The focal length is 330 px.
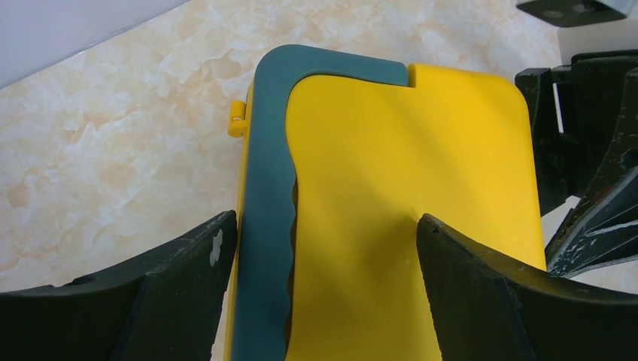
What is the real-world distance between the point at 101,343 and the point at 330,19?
35.4 cm

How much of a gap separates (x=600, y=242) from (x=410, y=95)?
0.447 ft

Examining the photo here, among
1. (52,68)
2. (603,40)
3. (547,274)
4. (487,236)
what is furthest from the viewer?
(52,68)

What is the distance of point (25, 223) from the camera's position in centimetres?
25.8

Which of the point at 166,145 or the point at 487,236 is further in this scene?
the point at 166,145

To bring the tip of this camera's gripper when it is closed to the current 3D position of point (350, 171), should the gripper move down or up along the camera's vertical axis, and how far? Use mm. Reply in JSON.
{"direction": "up", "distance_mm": 23}

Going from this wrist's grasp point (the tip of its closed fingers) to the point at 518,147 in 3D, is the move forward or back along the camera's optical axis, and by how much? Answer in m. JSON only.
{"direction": "forward", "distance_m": 0.021}

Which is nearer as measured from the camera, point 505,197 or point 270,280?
point 270,280

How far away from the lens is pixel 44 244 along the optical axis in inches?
10.12

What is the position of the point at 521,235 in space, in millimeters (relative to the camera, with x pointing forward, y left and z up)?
(159, -97, -27)

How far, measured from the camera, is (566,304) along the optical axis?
0.056m

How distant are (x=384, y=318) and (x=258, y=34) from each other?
29.6 centimetres

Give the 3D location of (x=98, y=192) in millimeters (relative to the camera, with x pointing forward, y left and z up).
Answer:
(272, 190, -10)

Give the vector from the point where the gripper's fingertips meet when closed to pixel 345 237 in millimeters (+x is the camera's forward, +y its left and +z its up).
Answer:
(-6, -9, -6)

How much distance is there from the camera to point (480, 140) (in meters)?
0.166

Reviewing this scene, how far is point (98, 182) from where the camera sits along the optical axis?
273mm

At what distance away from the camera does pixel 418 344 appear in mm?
140

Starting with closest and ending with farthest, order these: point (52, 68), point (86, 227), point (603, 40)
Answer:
1. point (603, 40)
2. point (86, 227)
3. point (52, 68)

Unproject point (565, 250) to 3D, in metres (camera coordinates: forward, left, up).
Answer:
(0.176, -0.132, -0.038)

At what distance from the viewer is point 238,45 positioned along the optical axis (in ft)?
1.058

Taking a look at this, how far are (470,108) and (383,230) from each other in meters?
0.081

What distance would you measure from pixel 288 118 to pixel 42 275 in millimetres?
252

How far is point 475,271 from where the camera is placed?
9.0 cm

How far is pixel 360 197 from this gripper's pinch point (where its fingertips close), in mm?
20

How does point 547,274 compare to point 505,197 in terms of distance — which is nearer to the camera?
point 547,274

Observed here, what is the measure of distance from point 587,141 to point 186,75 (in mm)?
324

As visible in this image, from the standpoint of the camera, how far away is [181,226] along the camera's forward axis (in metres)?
0.278
